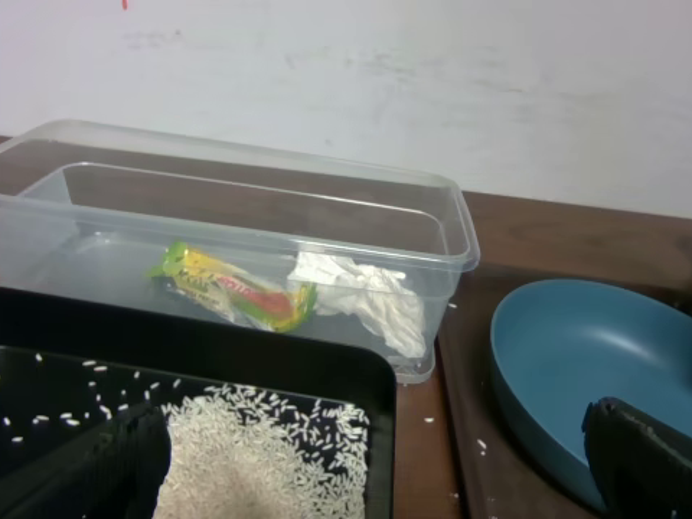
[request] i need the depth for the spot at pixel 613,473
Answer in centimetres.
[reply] 7.7 centimetres
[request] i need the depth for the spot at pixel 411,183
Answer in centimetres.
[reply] 38.0 centimetres
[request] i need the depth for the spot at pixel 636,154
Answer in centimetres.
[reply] 60.4 centimetres
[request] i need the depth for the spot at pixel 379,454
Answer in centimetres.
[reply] 26.7 centimetres
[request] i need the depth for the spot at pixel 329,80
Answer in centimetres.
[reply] 55.2 centimetres
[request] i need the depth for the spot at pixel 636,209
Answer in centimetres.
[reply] 64.8 centimetres
